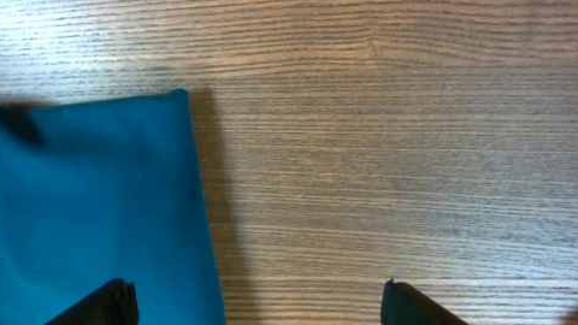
**Question:** Find out if the surface at (x=143, y=178) is farther than 10 centimeters from the camera
**Answer:** Yep.

**Question:** Distance between the surface at (x=477, y=295) and the surface at (x=236, y=84) please
Use a full sentence.
**Answer:** From the surface at (x=477, y=295) to the surface at (x=236, y=84) it is 18.1 centimeters.

**Question:** How far from the camera would you say the surface at (x=477, y=295) is? Use a full sentence.
**Answer:** The picture puts the surface at (x=477, y=295) at a depth of 23.3 centimeters.

